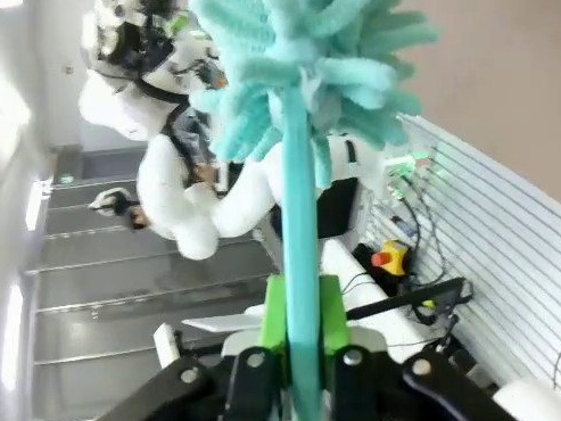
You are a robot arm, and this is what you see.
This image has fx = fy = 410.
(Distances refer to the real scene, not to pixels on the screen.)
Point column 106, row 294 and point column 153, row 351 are 0.9 m apart.
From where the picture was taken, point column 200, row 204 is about 1.1 m away.
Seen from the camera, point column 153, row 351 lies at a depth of 3.2 m.
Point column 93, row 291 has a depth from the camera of 3.6 m.
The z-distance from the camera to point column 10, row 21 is 3.7 m.
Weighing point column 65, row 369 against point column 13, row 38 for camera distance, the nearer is point column 65, row 369.
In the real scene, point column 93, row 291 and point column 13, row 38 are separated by 3.1 m, point to point.
